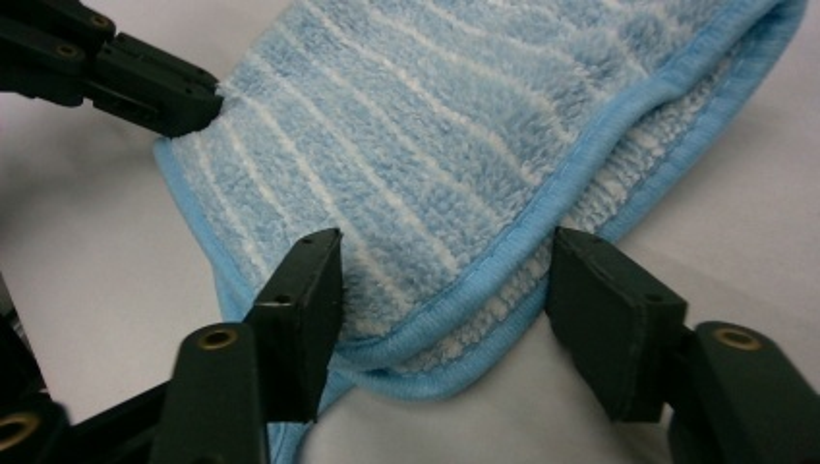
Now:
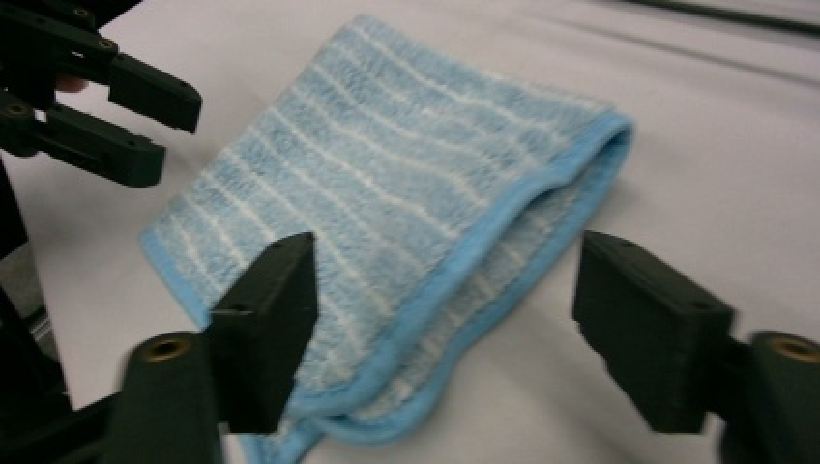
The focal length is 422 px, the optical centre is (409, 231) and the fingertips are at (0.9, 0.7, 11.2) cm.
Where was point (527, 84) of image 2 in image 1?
out of view
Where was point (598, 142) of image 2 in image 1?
[736, 28]
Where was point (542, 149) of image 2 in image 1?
[651, 45]
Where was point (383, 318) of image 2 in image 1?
[448, 273]
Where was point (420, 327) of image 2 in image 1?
[488, 290]
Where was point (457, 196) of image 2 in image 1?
[542, 128]
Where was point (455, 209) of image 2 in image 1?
[538, 147]
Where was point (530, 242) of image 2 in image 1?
[634, 168]
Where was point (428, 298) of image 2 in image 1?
[501, 258]
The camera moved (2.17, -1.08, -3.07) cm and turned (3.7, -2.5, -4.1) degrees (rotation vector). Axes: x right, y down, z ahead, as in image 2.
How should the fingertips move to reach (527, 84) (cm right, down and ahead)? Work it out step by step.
Match in image 1: out of view, so can't triangulate
Depth by eye ≈ 15.7 cm
Right of the camera = (x - centre x) * depth / focal length = (527 - 409) * 15.7 / 422 = 4.4 cm
Down from the camera = (y - centre y) * depth / focal length = (84 - 231) * 15.7 / 422 = -5.5 cm
From the fingertips = (right, down, depth) - fingertips = (4.4, -5.5, 15.7) - (0.9, 0.7, 11.2) = (3.5, -6.2, 4.5) cm
Between the fingers? no
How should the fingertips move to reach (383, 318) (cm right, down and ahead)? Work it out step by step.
Match in image 1: (448, 273)
Lens distortion: small
With the camera's turn undone = (448, 273) rotated by (-3.7, 2.5, 4.1) degrees = (463, 304)
Parallax in x = 463 - 383 = 80 px
Pixels from centre = 463 - 409 = 54 px
Depth = (focal length * move right - pixels from centre * move ahead) / parallax = (422 * 2.17 - 54 * (-3.07)) / 80 = (915.74 - (-165.78)) / 80 = 1081.52 / 80 = 13.5 cm
Right of the camera = (x - centre x) * depth / focal length = (383 - 409) * 13.5 / 422 = -0.8 cm
Down from the camera = (y - centre y) * depth / focal length = (318 - 231) * 13.5 / 422 = 2.8 cm
From the fingertips = (right, down, depth) - fingertips = (-0.8, 2.8, 13.5) - (0.9, 0.7, 11.2) = (-1.7, 2.1, 2.3) cm
Between the fingers? no
